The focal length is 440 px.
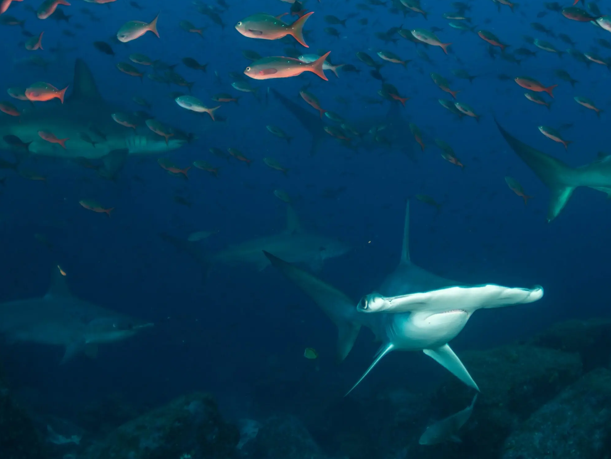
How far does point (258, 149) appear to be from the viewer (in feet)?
181

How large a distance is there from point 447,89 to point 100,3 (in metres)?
6.10

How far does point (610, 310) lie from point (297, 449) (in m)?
22.1

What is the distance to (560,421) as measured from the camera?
4172 millimetres

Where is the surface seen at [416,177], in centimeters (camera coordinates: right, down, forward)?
(1532, -722, 5946)

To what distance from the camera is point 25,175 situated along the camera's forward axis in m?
8.14

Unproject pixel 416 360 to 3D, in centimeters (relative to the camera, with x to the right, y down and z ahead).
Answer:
(362, 424, 1414)

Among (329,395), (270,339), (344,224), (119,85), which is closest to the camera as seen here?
(329,395)

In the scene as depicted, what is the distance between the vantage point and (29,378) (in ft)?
44.2

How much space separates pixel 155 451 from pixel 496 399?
3.71m

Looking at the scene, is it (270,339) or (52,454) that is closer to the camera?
(52,454)

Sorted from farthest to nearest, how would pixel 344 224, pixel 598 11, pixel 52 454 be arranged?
pixel 344 224 > pixel 598 11 > pixel 52 454

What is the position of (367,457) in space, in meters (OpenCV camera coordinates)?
(1.06, 3.90, 7.55)

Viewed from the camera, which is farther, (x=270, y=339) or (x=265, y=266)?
(x=270, y=339)

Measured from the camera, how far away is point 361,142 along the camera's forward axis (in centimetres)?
1418

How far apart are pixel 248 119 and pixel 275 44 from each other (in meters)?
15.8

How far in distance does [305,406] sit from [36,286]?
16.7m

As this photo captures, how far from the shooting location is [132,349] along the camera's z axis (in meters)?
17.9

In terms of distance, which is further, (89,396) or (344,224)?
(344,224)

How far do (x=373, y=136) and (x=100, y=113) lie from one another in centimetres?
568

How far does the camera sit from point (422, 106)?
74.6m

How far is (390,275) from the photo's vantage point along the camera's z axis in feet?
14.4

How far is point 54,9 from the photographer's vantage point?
7.77 metres
